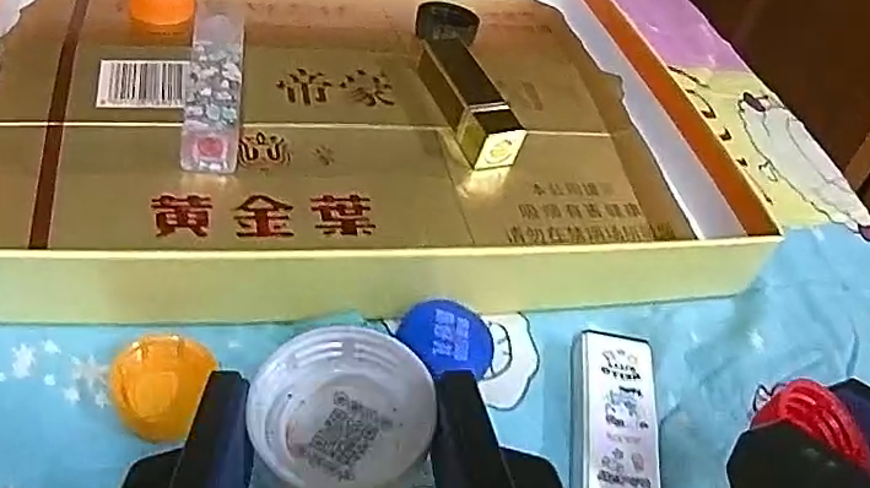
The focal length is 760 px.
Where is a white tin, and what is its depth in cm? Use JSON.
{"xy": [619, 434], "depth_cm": 20.5}
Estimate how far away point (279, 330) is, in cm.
22.5
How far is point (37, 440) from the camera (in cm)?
18.3
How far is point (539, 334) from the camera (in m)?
0.242
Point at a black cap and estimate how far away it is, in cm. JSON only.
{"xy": [447, 20], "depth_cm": 34.5}
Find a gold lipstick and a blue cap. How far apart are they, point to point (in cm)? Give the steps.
Gold lipstick: at (471, 109), depth ~ 28.9 cm
Blue cap: at (447, 332), depth ~ 21.9 cm
Offset across the image ~ 7.7 cm
Depth offset = 28.9 - 21.9 = 7.0 cm
Distance = sqrt(offset across the image**2 + depth offset**2) = sqrt(7.7**2 + 7.0**2) = 10.4 cm
